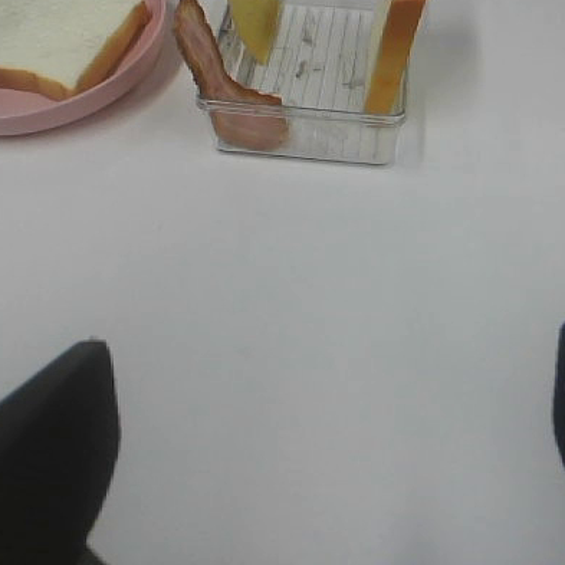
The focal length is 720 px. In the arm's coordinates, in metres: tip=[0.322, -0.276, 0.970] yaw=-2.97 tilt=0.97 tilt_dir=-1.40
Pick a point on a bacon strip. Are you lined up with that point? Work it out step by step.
Bacon strip: pixel (256, 132)
Going straight down, the gripper lands: below the image
Error right in the image ~ -0.035 m
Error up in the image ~ 0.254 m
Image right, in the arm's axes = (cos(yaw), sin(yaw)) = (cos(-2.97), sin(-2.97)) = (-0.985, -0.171)
Image up, in the arm's axes = (-sin(yaw), cos(yaw)) = (0.171, -0.985)
Move = error right * image right + error up * image up = -0.035 * (-0.985, -0.171) + 0.254 * (0.171, -0.985) = (0.078, -0.244) m
Goal = tip + move = (0.322, -0.276) + (0.078, -0.244) = (0.400, -0.520) m
Distance to move = sqrt(0.078**2 + (-0.244)**2) = 0.256 m
Lined up (within 0.02 m)? 0.256 >= 0.02, so no
